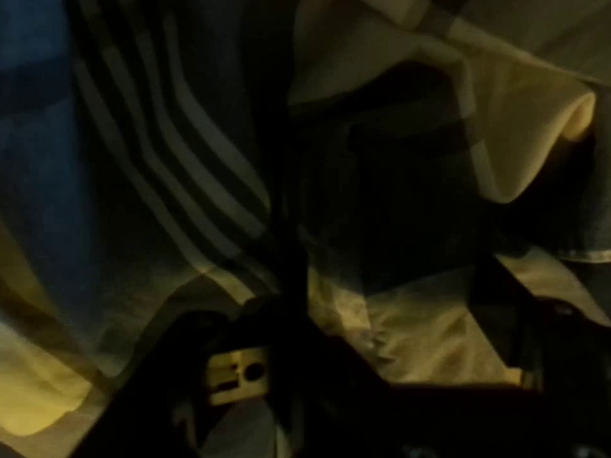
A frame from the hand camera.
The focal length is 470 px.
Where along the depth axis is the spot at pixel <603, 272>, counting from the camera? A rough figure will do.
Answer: 0.17 m
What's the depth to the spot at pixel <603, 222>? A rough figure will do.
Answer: 0.17 m
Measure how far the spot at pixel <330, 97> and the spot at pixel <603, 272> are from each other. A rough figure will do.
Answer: 0.12 m
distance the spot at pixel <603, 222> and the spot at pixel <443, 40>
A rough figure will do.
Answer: 0.09 m
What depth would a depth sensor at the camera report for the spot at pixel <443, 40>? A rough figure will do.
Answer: 0.16 m
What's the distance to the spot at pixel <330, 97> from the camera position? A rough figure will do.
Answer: 0.16 m
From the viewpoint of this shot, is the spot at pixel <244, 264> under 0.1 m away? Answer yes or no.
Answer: no
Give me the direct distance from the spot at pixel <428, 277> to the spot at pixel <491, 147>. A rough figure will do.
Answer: 0.05 m
